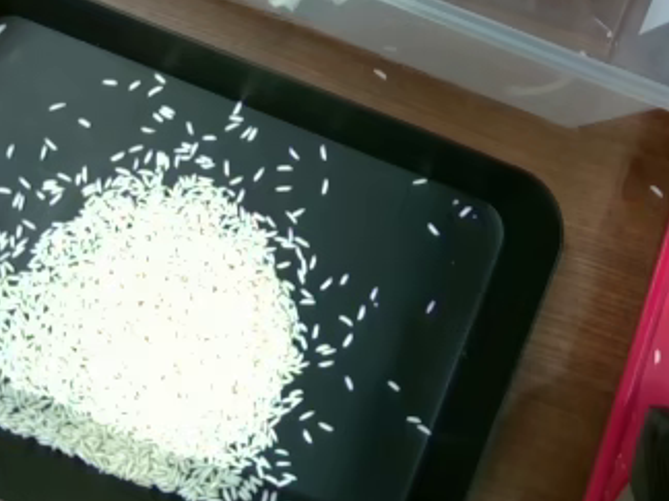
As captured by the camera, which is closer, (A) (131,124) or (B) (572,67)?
(B) (572,67)

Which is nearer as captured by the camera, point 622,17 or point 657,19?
point 657,19

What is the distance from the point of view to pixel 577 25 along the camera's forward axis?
295mm

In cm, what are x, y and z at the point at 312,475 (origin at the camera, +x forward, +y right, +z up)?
(29.0, -0.9, -9.5)

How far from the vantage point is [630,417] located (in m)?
0.298

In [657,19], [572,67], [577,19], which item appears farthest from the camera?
[577,19]

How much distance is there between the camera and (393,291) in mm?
291

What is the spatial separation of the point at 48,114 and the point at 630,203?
0.257 metres

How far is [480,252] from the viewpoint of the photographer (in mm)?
293

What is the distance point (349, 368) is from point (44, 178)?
153mm

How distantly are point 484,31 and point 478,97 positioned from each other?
0.324ft

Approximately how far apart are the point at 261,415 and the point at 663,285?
183 millimetres

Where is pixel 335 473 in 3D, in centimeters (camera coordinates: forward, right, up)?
(29.1, 0.0, -9.4)

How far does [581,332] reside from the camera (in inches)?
11.76

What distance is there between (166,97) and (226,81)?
0.092ft

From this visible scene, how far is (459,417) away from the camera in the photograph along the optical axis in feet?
0.937

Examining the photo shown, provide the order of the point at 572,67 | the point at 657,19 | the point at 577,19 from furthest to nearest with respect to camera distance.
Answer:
the point at 577,19, the point at 657,19, the point at 572,67

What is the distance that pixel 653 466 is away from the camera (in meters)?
0.094

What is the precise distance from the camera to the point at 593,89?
8.31 inches

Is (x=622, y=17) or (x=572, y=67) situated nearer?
(x=572, y=67)

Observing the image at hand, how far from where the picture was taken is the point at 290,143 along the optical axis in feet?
0.937

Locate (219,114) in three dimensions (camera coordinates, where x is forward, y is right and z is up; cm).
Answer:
(28.4, -4.9, 5.9)

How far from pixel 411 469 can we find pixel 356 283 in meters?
0.083
